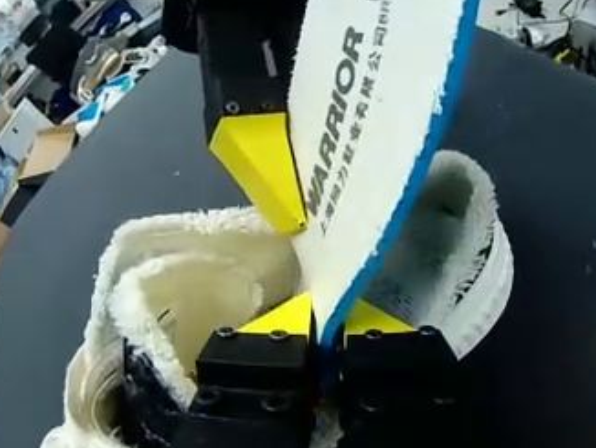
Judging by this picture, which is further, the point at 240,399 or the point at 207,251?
the point at 207,251

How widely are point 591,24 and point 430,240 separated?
36.24 inches

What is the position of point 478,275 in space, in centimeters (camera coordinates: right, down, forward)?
(5.9, 1.9, 11.9)

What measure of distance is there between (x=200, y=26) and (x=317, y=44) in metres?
0.052

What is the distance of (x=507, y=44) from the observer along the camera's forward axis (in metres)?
0.205

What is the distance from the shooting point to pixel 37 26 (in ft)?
7.634

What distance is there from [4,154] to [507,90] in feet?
15.568

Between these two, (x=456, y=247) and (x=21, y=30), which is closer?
(x=456, y=247)

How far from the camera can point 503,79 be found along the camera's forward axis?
19.5 cm

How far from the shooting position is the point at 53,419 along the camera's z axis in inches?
10.16

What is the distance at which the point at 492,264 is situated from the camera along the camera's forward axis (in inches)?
4.59

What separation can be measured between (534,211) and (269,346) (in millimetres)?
134

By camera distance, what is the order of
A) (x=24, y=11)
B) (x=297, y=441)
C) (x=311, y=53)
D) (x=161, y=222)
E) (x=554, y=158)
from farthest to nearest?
(x=24, y=11) → (x=554, y=158) → (x=161, y=222) → (x=311, y=53) → (x=297, y=441)

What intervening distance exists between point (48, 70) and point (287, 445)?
3.535m

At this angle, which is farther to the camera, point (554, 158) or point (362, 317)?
point (554, 158)

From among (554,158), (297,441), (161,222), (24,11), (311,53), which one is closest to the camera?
(297,441)

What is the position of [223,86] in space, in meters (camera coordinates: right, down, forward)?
(-0.024, -0.043, 0.116)

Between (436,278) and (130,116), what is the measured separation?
46.8cm

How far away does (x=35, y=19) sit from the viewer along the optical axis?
7.520 ft

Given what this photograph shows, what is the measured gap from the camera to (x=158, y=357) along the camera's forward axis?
10.8 centimetres

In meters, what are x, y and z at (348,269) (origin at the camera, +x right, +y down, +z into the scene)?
(0.012, 0.012, 0.095)

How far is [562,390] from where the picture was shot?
114mm

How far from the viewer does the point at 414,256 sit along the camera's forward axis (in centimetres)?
14.9
